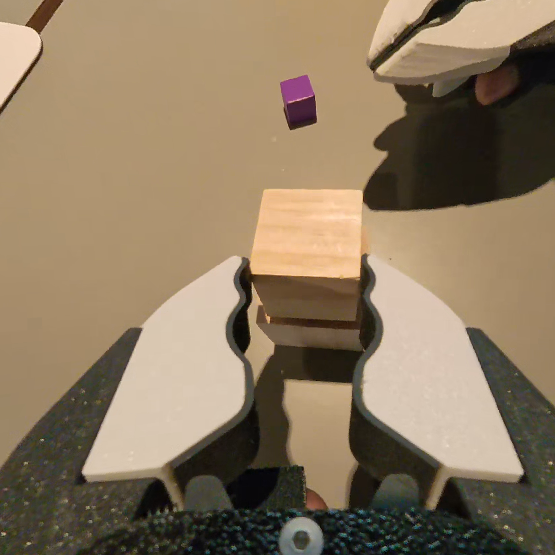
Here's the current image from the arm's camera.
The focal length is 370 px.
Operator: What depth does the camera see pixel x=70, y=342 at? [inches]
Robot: I'd estimate 9.3 in.
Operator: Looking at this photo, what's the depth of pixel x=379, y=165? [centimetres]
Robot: 24.5 cm, roughly.
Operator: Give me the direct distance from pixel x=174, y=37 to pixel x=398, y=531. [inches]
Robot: Straight line: 14.6 in.
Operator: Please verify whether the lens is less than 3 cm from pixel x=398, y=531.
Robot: no
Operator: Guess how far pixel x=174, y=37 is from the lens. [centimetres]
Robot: Somewhere near 32.1 cm.
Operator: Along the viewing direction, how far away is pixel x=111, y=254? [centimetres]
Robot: 25.5 cm.
